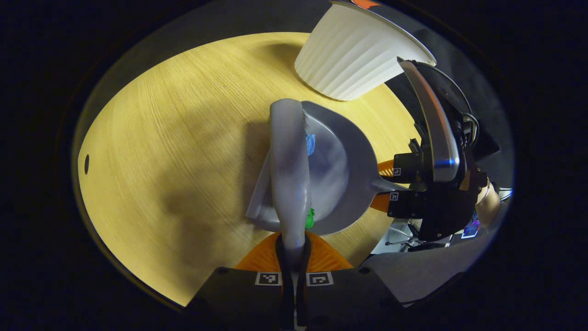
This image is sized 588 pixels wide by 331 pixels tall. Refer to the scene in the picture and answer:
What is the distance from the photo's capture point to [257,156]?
18.0cm

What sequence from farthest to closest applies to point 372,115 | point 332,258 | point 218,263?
point 372,115
point 218,263
point 332,258

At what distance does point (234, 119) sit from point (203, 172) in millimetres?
88

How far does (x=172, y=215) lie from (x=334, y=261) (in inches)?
7.45

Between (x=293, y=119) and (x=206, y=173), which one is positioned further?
(x=206, y=173)

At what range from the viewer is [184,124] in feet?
0.49

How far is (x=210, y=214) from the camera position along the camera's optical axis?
0.15m

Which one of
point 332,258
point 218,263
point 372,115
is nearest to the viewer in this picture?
point 332,258

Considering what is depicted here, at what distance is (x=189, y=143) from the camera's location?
0.15m

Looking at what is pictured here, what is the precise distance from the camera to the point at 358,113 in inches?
10.17

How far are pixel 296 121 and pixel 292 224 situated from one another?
0.09 meters

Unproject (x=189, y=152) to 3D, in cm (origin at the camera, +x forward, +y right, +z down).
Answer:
(15.0, -13.1, -2.2)

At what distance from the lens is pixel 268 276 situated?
60mm

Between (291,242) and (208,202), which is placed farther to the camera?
(208,202)

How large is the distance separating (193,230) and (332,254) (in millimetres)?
163

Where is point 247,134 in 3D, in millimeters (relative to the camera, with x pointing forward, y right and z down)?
(179, -61, -49)

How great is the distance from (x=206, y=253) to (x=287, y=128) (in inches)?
7.74

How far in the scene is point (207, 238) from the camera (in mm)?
141

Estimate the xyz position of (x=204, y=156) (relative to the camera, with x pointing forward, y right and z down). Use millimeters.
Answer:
(156, -111, -16)

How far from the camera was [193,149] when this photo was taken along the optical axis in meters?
0.15

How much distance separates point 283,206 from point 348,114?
235 mm

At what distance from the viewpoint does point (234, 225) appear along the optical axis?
15.7 centimetres
